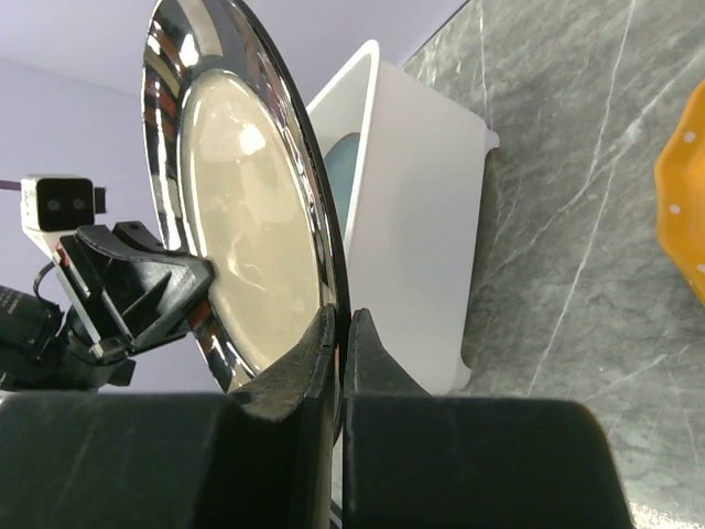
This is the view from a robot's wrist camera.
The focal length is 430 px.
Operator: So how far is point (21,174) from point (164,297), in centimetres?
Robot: ~73.5 centimetres.
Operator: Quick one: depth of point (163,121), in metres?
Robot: ~0.263 metres.
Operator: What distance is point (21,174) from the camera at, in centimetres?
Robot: ~80.0 centimetres.
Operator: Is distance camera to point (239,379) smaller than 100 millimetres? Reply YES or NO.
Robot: NO.
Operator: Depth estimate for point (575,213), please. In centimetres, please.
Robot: ~36.3 centimetres.
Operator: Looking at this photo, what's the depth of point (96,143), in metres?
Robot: ~0.863 metres.
